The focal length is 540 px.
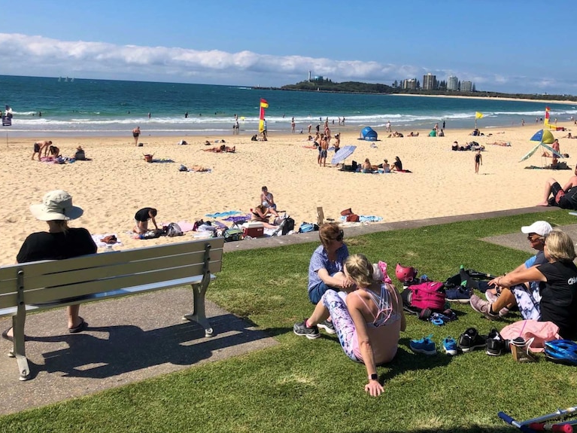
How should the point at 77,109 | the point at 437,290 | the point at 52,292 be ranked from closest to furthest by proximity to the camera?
the point at 52,292, the point at 437,290, the point at 77,109

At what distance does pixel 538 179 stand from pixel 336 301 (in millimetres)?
16030

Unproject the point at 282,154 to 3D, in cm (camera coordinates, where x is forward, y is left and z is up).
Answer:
(2422, 27, 278)

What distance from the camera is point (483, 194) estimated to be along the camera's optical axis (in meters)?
14.8

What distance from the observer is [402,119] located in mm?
65725

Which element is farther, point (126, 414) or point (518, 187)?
point (518, 187)

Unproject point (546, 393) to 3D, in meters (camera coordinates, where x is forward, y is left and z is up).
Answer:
(3.69, -1.78, -1.22)

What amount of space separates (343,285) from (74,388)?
2110 millimetres

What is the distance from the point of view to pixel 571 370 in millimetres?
4053

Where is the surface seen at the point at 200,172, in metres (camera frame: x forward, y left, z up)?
(17.72, 2.90, 1.44)

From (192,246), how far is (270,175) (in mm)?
13205

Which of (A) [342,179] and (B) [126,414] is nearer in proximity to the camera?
(B) [126,414]

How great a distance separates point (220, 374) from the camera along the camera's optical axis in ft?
12.8

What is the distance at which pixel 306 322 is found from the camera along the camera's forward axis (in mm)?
4644

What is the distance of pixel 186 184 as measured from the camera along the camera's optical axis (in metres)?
15.4

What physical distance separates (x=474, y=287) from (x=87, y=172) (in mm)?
14038

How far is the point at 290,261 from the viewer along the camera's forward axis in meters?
6.82

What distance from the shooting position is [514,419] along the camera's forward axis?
3358 millimetres

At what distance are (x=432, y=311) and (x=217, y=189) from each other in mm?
10320

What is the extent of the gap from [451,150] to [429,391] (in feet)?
82.8

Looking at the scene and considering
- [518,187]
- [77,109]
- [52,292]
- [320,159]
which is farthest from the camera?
[77,109]

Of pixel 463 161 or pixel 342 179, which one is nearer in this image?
pixel 342 179

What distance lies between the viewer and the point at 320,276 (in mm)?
4658
